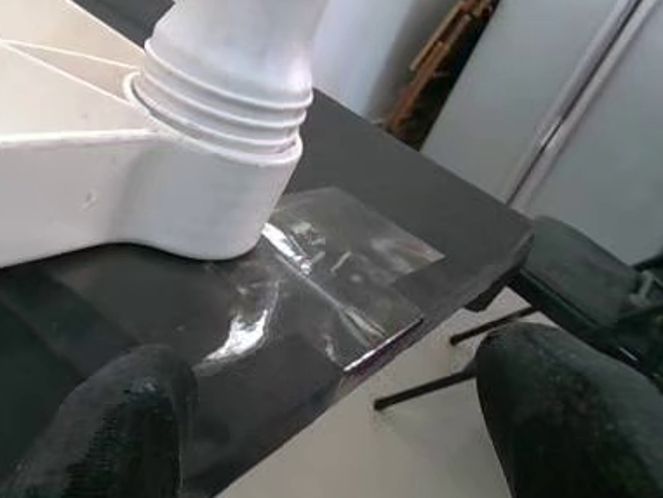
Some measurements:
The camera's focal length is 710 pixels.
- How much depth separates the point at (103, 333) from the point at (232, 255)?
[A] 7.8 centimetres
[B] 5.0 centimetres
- B
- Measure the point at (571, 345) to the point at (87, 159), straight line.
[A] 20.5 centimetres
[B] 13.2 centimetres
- B
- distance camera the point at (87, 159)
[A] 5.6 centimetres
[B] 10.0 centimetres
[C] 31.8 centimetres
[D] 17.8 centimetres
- D
